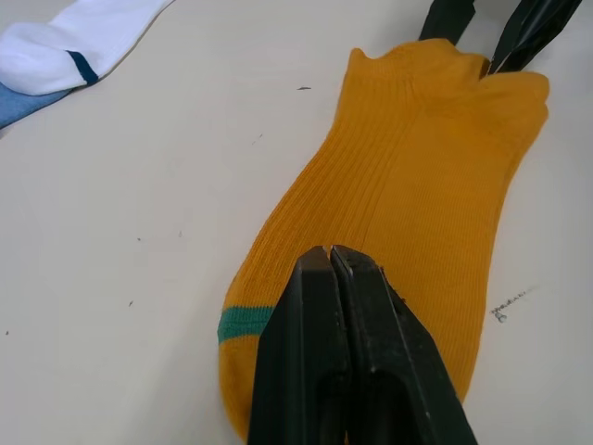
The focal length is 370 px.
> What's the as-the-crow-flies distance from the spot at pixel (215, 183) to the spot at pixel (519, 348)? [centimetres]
13.1 centimetres
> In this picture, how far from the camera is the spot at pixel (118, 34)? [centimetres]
26.1 centimetres
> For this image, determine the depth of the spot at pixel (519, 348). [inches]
4.4 inches
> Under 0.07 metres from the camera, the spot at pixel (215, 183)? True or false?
false
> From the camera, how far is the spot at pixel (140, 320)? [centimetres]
12.7 centimetres
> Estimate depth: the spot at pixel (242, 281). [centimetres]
11.7 centimetres
